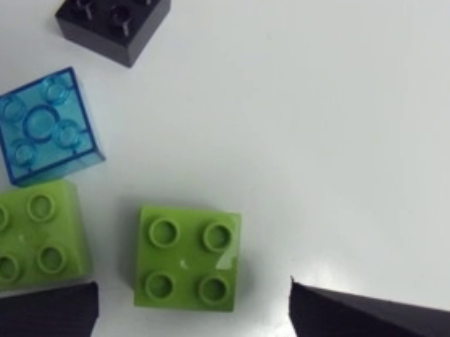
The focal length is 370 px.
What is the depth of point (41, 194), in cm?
10.5
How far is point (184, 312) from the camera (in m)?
0.129
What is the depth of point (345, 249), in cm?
13.7
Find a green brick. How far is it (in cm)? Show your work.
Location: (189, 239)
Opposite edges: (183, 309), (191, 209)
Apparent size = sqrt((191 - 183)^2 + (309 - 209)^2) = 100 px
Physical size: about 3.1 cm
Distance = focal length * physical size / apparent size = 370 * 3.1 / 100 = 11.5 cm
